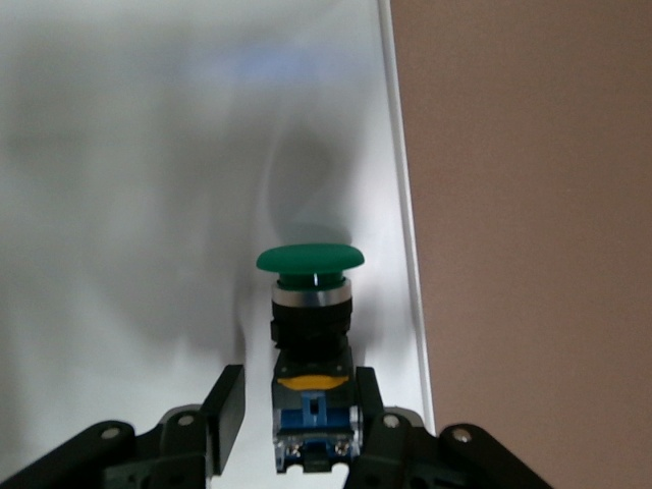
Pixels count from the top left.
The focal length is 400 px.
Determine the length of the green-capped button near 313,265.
Looks like 1.3 inches.

